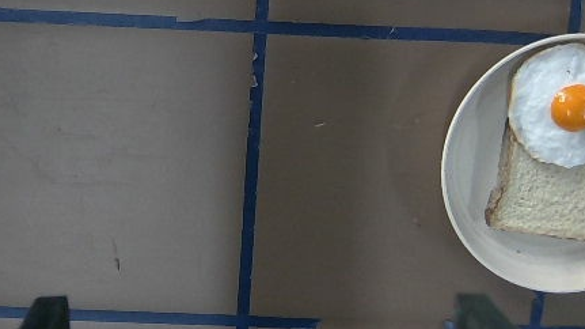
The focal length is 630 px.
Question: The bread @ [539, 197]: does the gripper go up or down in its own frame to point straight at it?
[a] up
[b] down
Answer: [b] down

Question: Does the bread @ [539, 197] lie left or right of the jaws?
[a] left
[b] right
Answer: [b] right

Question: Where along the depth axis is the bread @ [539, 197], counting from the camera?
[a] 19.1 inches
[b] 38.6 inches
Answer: [a] 19.1 inches

